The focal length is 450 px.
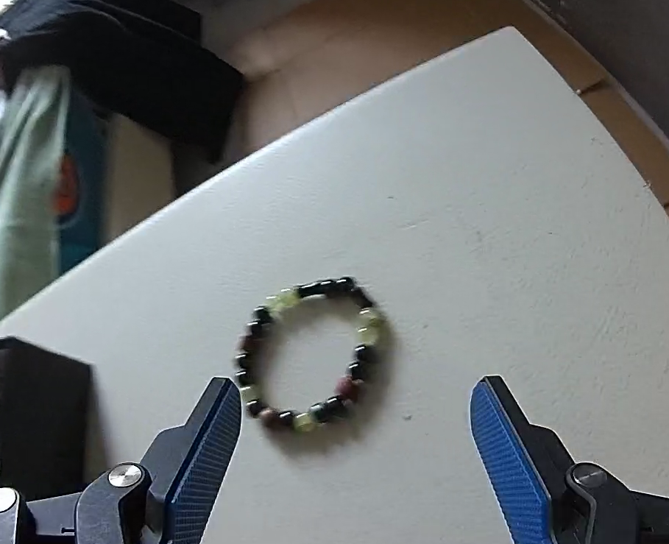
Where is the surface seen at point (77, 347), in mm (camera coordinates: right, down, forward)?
(-159, 46, 245)

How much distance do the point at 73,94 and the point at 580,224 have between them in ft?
2.365

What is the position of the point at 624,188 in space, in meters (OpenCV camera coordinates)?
(0.112, -0.033, 0.148)

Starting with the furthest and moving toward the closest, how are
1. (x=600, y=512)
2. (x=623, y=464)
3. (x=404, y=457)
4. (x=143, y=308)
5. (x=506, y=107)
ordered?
1. (x=143, y=308)
2. (x=506, y=107)
3. (x=404, y=457)
4. (x=623, y=464)
5. (x=600, y=512)

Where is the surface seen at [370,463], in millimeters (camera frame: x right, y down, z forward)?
(13, 70, 155)

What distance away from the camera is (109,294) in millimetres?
248

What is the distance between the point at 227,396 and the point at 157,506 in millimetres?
37

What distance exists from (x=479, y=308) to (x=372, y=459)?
0.068m

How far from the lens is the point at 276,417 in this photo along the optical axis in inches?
6.85

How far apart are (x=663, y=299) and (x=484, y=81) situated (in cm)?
12.7

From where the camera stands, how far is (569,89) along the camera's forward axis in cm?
17.2

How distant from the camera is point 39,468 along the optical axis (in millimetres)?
181

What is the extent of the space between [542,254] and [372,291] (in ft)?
0.224

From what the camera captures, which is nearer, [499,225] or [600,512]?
[600,512]

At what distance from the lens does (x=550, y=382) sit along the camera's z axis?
0.139 meters

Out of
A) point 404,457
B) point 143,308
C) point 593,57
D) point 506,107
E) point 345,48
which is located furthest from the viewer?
point 345,48

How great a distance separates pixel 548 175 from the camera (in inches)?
6.47

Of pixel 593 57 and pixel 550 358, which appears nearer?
pixel 550 358

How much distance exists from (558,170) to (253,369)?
15.2 cm

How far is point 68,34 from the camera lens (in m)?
0.564

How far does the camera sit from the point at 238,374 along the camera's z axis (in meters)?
0.188

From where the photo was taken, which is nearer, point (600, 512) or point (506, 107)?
point (600, 512)

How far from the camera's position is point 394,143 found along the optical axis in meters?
0.202
